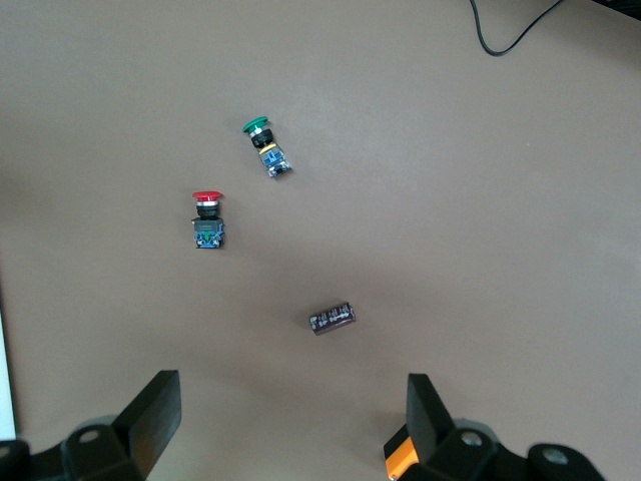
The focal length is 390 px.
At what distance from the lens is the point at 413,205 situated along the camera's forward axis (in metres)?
0.55

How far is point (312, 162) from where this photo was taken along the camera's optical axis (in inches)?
21.54

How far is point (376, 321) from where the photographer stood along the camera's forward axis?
1.896 ft

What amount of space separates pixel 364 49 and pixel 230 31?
18.3 cm

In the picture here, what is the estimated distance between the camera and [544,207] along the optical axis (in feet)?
1.79

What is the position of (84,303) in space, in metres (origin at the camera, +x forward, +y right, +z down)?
(0.589, -0.366, 0.094)

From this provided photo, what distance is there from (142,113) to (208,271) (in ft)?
0.80

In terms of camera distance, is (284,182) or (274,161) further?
(284,182)

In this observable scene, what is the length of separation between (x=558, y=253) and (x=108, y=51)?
0.70m

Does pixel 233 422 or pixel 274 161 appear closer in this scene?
pixel 274 161

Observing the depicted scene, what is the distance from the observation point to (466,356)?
58.2cm

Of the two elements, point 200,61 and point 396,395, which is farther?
point 396,395

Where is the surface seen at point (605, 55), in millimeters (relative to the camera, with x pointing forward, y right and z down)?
(514, 377, -249)

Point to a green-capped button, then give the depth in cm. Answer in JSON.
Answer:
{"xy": [266, 149], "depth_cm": 51.3}

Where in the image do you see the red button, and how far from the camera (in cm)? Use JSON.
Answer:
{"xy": [206, 221], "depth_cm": 53.6}

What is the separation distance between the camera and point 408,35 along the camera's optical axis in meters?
0.52

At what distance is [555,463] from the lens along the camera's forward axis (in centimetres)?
9.3

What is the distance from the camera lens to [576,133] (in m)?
0.53

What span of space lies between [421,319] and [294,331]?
18.9cm
